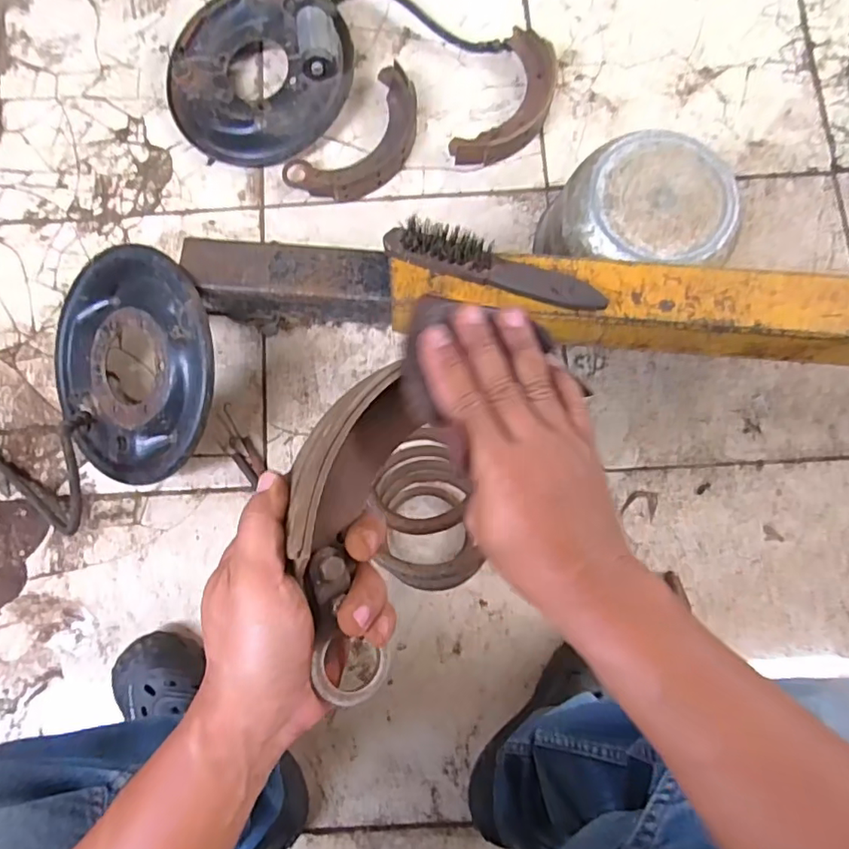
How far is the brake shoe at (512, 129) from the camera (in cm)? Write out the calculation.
Edges: (535, 32), (460, 165)
Physical size parallel to the image plane ≈ 21.8 cm
Size in pixels = √((535 − 460)² + (165 − 32)²) = 153 px
Focal length ≈ 560 px
Distance from the camera = focal length × physical size ÷ size in pixels = 560 × 21.8 ÷ 153 = 79.8 cm
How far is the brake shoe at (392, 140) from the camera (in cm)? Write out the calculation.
Edges: (288, 186), (404, 72)
Physical size parallel to the image plane ≈ 23.3 cm
Size in pixels = √((404 − 288)² + (186 − 72)²) = 163 px
Distance from the camera = focal length × physical size ÷ size in pixels = 560 × 23.3 ÷ 163 = 80.0 cm
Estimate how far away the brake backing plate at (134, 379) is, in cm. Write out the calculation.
Edges: (134, 244), (134, 485)
Physical size parallel to the image plane ≈ 28.8 cm
Size in pixels = 485 − 244 = 241 px
Distance from the camera = focal length × physical size ÷ size in pixels = 560 × 28.8 ÷ 241 = 66.9 cm
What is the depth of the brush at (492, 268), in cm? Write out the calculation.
Edges: (383, 236), (607, 299)
Physical size parallel to the image plane ≈ 23.9 cm
Size in pixels = √((607 − 383)² + (299 − 236)²) = 233 px
Distance from the camera = focal length × physical size ÷ size in pixels = 560 × 23.9 ÷ 233 = 57.4 cm
